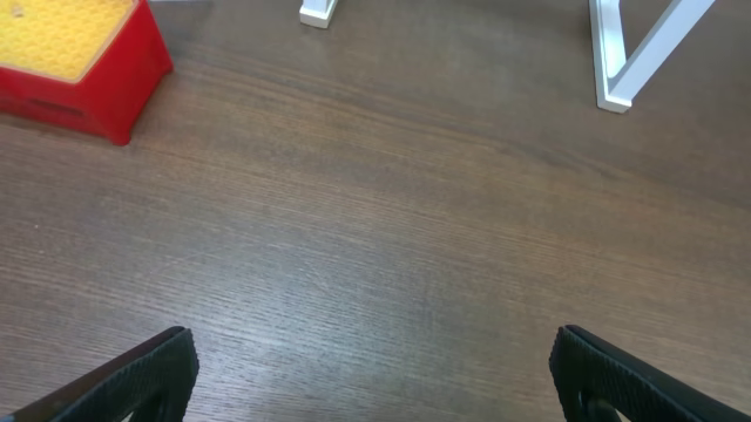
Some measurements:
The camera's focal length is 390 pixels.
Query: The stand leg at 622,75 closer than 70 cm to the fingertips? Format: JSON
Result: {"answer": true}
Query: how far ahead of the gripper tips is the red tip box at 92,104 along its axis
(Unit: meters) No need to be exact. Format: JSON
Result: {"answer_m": 0.16}
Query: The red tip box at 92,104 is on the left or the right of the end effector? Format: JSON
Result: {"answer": "left"}
